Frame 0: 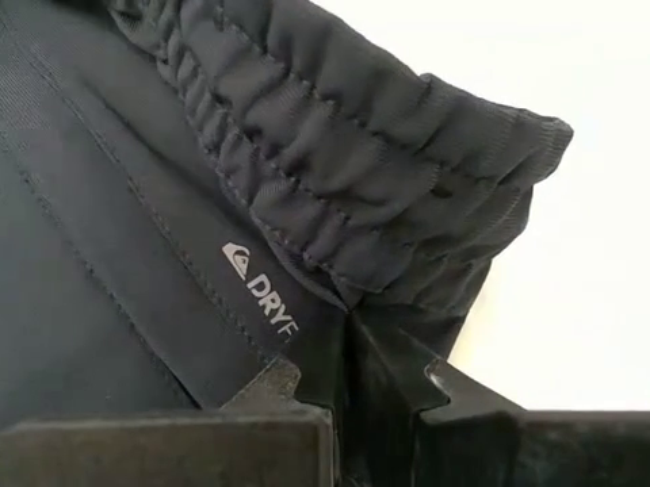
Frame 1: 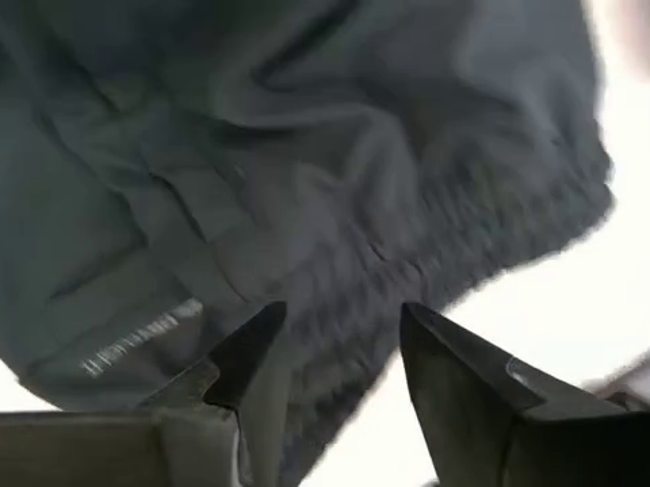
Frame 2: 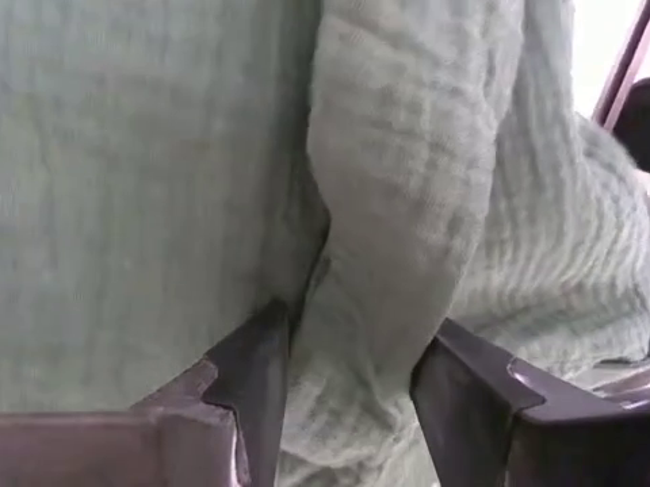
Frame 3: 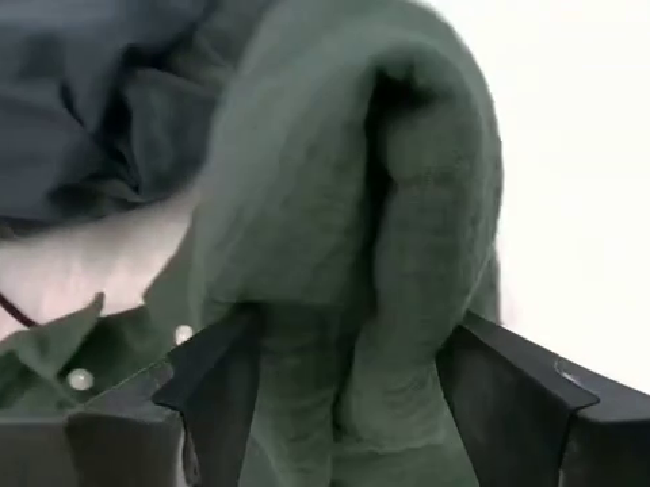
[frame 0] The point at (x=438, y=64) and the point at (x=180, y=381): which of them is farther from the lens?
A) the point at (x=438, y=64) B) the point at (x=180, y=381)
A) the point at (x=438, y=64)
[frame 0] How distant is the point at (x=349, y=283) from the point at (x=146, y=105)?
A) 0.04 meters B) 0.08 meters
B) 0.08 meters
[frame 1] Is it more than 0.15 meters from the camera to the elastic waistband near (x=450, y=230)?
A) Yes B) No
A) Yes
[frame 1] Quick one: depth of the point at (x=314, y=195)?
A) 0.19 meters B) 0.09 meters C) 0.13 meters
A) 0.19 meters
